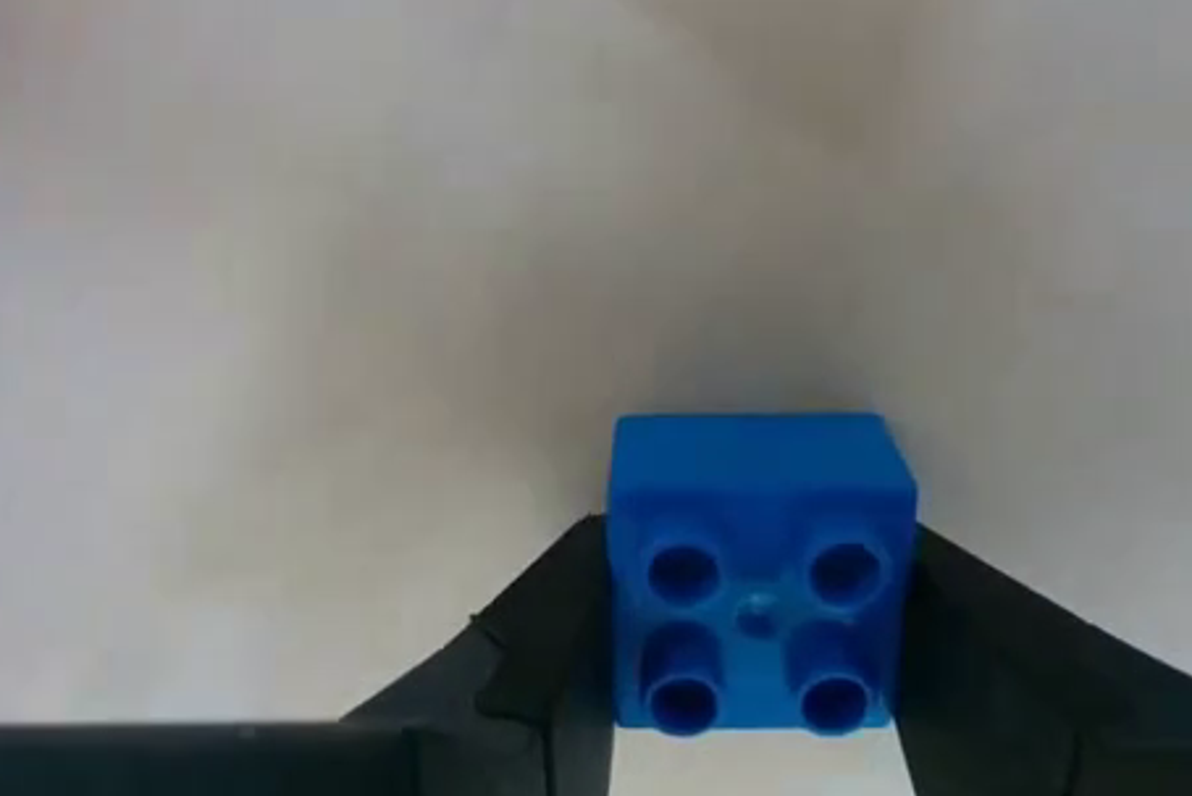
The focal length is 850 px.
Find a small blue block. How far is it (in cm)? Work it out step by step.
Pixel: (757, 568)
Edges: (764, 416), (764, 729)
Size in the image = 729 − 416 = 313 px
Physical size ≈ 3.5 cm
Distance from the camera = focal length × physical size / size in the image = 850 × 3.5 / 313 = 9.5 cm
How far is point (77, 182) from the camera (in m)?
0.101
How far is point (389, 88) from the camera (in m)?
0.094
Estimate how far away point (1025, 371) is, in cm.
9.9
